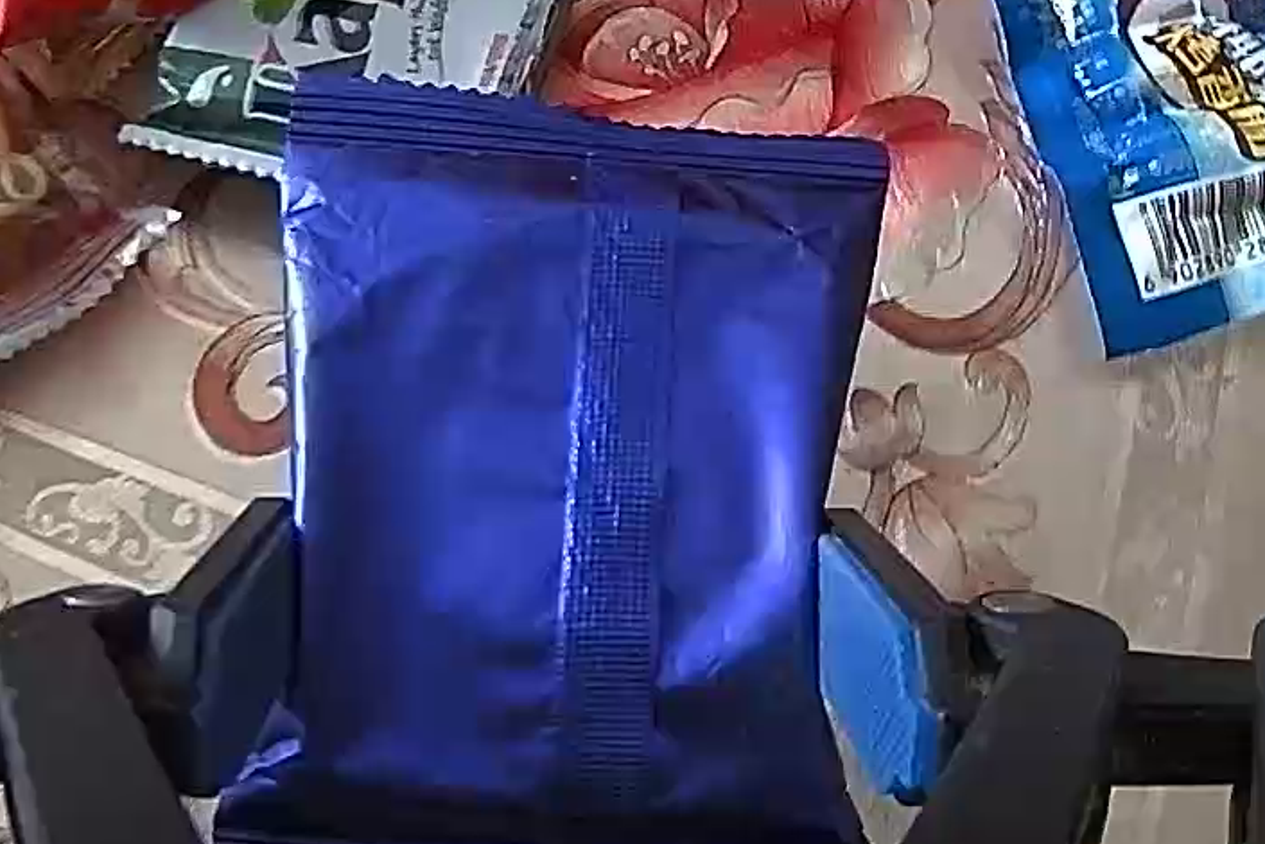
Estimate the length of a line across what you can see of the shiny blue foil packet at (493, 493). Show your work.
Real span ~ 5.4 cm
Edges: (291, 472), (821, 528)
Span in the image = sqrt((821 - 291)**2 + (528 - 472)**2) = 533 px
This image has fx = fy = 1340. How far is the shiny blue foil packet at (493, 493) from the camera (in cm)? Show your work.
Distance = focal length * real span / span in the image = 1340 * 5.4 / 533 = 13.6 cm
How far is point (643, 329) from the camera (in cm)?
13.6
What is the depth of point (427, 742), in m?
0.125
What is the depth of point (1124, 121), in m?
0.200
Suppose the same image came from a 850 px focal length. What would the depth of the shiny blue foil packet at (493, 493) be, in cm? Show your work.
Distance = focal length * real span / span in the image = 850 * 5.4 / 533 = 8.6 cm
